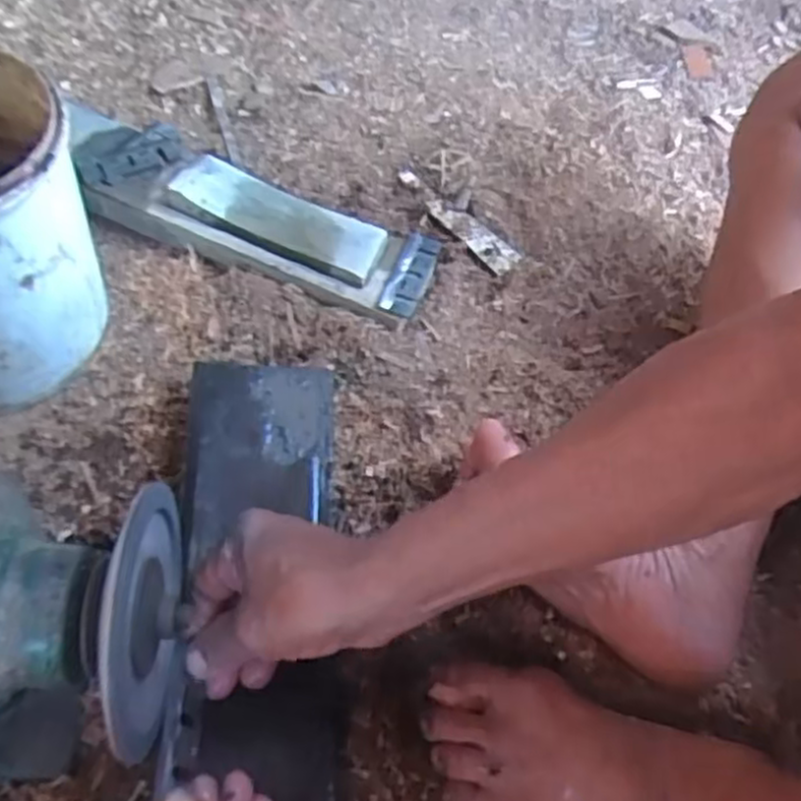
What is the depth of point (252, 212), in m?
0.619
